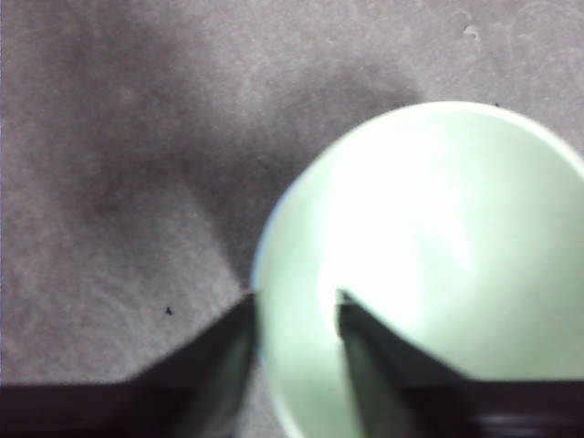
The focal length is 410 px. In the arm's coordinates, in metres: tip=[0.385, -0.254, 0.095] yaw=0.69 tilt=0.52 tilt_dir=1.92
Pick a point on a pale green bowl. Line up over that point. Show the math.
Pale green bowl: pixel (441, 212)
Spot straight below the gripper: (285, 298)
Gap right in the image ≈ 0.082 m
Gap up in the image ≈ 0.039 m
Image right, in the arm's axes = (cos(yaw), sin(yaw)) = (cos(0.69), sin(0.69)) = (0.771, 0.637)
Image up, in the arm's axes = (-sin(yaw), cos(yaw)) = (-0.637, 0.771)
Move = gap right · image right + gap up · image up = 0.082 · (0.771, 0.637) + 0.039 · (-0.637, 0.771) = (0.038, 0.082) m
Target = tip + move = (0.385, -0.254) + (0.038, 0.082) = (0.423, -0.172) m
Distance to move = √(0.038² + 0.082²) = 0.090 m
Lined up to begin with (within 0.02 m)? 0.090 ≥ 0.02, so no
